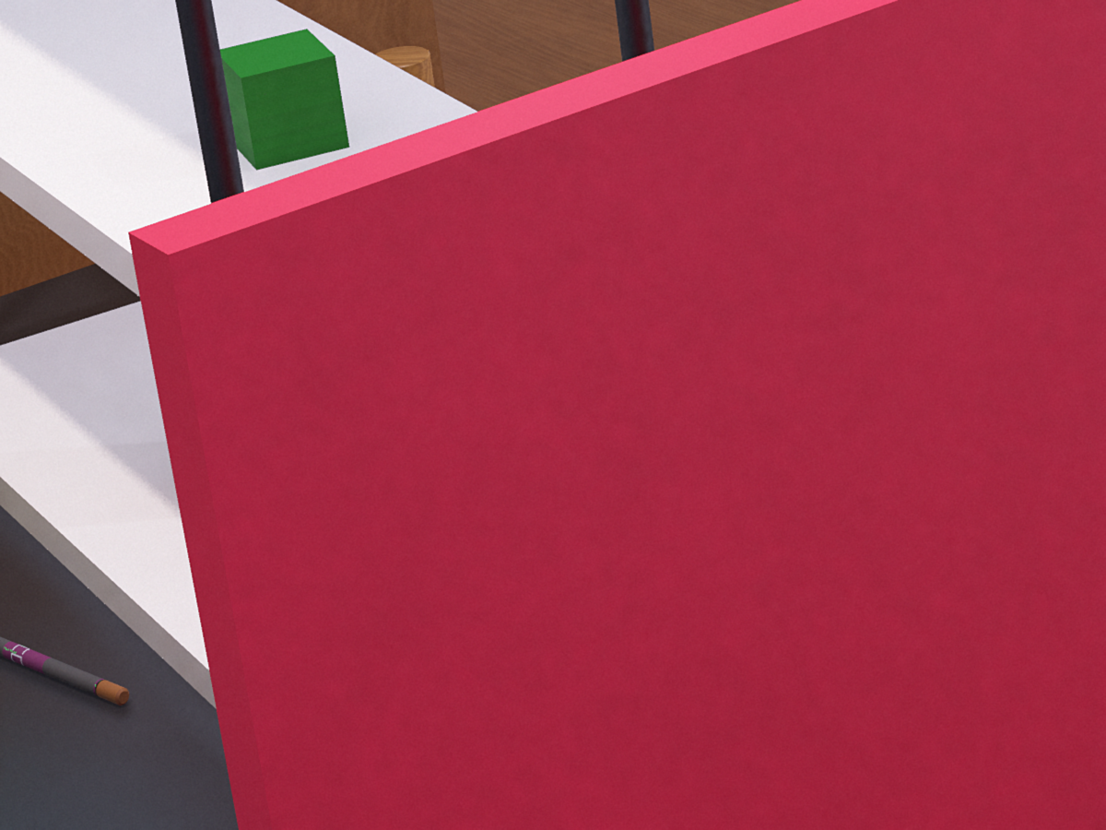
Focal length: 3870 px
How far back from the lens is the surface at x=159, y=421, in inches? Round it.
The surface at x=159, y=421 sits about 69 inches away.
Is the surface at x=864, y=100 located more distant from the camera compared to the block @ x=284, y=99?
no
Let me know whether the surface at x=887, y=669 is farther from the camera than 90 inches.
no
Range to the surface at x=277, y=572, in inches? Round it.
The surface at x=277, y=572 sits about 36 inches away.
